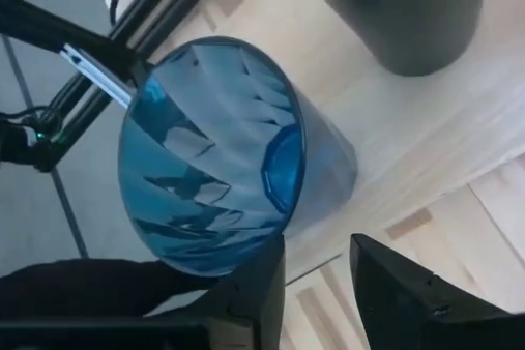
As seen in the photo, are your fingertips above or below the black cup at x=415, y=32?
below

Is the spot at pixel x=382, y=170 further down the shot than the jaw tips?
no

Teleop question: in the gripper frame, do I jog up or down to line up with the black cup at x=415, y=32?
up

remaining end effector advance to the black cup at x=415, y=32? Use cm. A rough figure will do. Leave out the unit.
6

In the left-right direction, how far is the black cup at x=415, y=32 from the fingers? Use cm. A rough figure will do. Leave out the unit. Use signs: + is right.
4

